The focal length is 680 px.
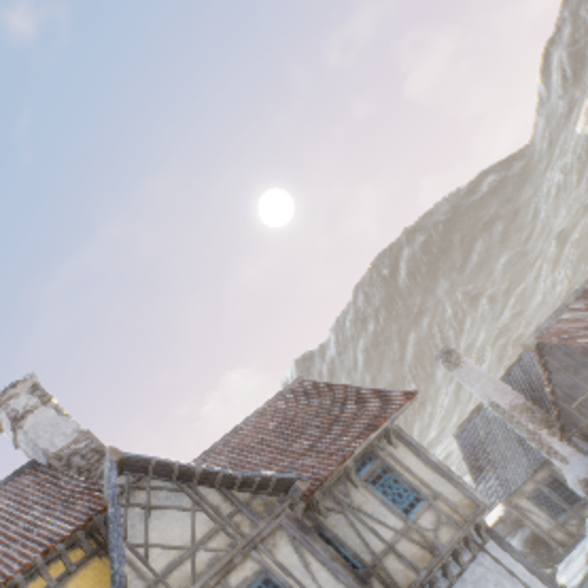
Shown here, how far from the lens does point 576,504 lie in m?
24.2

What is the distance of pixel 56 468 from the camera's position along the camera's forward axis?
1573cm

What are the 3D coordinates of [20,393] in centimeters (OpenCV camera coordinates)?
(-717, 260, 1696)

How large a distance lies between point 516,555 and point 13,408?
12.9m

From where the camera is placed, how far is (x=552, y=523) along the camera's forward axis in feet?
82.1

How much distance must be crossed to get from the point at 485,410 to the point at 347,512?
14.2 m

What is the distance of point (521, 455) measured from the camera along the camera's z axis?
2503 cm

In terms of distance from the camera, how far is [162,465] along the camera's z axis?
494 inches

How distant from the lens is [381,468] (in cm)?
1579

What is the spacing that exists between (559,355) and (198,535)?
555 inches

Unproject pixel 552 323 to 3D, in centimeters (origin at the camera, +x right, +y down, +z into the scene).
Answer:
(806, 119, 2278)

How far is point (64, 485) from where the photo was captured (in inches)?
589

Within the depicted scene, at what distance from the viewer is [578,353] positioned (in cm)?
2155

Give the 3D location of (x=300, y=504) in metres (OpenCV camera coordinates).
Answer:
(0.12, 4.28, 13.28)

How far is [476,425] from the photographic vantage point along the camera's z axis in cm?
2780

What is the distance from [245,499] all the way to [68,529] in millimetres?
3756
